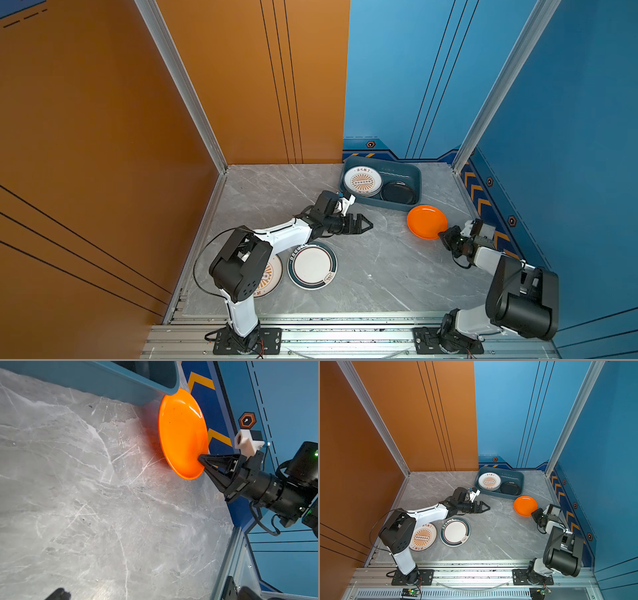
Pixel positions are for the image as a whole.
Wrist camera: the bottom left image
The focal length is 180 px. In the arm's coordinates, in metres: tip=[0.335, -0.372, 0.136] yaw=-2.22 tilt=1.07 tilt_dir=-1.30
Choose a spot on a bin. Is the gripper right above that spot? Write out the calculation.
Bin: pixel (98, 378)
Spot straight below the gripper: (58, 581)
Offset right in the picture ≈ -0.009 m, ignoring height (the point only appears right of the landing spot because of the viewpoint)
Offset up in the picture ≈ 0.193 m
Picture right, in the arm's axes = (cos(yaw), sin(yaw)) = (cos(-2.22), sin(-2.22)) = (-0.605, -0.797)
Picture up, in the arm's axes = (-sin(yaw), cos(yaw)) = (0.797, -0.605)
Move = offset right × picture right + offset up × picture up = -0.009 × (-0.605, -0.797) + 0.193 × (0.797, -0.605) = (0.159, -0.110) m
Goal = tip + move = (0.335, -0.372) + (0.159, -0.110) = (0.494, -0.482) m
Distance to move = √(0.159² + (-0.110)²) = 0.193 m
Lined up (within 0.02 m)? 0.193 ≥ 0.02, so no
